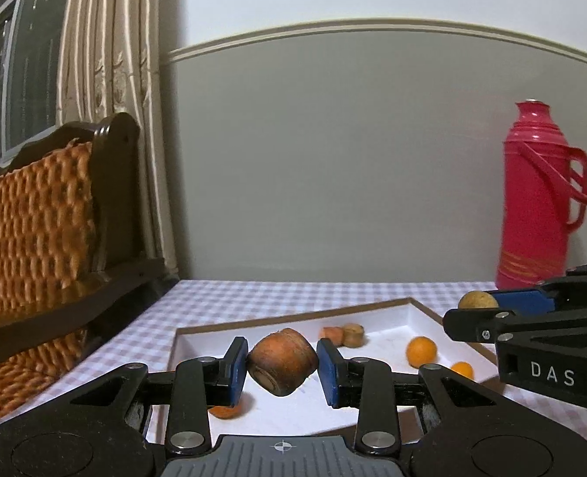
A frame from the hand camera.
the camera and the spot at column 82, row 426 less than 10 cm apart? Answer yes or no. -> Yes
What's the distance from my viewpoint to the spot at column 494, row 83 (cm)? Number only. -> 54.8
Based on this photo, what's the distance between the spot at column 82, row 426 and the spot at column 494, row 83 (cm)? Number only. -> 78.9
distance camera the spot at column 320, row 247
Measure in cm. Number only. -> 69.6
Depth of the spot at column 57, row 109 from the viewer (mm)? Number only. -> 659
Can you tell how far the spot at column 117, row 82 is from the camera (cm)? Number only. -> 63.8
